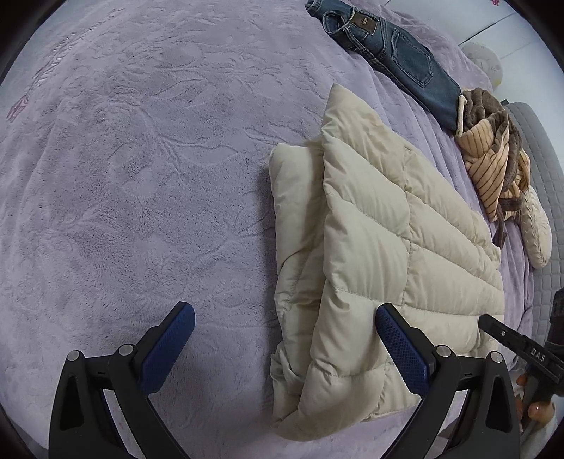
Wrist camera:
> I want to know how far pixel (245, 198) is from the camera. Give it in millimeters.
about 148 mm
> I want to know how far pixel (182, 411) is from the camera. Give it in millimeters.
about 102 mm
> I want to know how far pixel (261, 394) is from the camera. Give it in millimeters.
about 127 mm
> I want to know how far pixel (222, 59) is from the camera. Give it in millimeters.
about 153 mm
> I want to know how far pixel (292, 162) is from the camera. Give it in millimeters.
about 127 mm
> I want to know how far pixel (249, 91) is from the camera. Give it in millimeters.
about 161 mm
